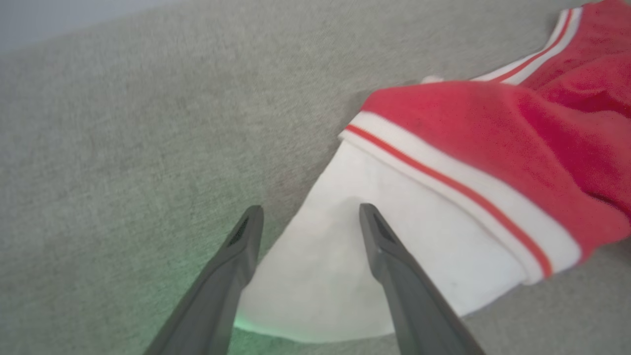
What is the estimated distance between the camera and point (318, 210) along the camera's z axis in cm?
11.8

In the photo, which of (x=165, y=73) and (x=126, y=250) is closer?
(x=126, y=250)

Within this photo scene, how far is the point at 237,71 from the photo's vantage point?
146mm

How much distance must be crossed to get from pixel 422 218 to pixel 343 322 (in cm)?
6.0

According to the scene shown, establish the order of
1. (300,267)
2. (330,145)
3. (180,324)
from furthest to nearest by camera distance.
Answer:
(330,145) > (300,267) > (180,324)

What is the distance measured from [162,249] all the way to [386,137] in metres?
0.12

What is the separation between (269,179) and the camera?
12.8 cm

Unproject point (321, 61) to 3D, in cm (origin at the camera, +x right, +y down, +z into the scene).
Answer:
(0.5, -6.9, 15.3)

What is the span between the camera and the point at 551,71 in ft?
0.48

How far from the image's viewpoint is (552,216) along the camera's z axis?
0.350 feet

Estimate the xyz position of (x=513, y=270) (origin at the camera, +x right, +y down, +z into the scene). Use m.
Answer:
(0.095, 0.047, 0.111)

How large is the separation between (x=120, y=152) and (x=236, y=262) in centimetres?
10.4

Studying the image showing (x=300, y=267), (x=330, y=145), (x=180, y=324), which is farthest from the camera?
(x=330, y=145)

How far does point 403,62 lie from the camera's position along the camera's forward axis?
156mm

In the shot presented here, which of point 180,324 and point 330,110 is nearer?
point 180,324

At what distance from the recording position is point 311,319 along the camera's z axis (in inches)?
4.10

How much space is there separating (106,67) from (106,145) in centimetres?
5.3

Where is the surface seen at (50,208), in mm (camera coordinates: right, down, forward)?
(-134, 19, 116)

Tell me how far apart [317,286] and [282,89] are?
0.11 meters

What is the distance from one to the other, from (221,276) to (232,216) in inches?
2.19

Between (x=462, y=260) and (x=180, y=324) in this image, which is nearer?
(x=180, y=324)

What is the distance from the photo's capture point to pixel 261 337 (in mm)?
109

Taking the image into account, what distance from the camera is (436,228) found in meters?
0.12
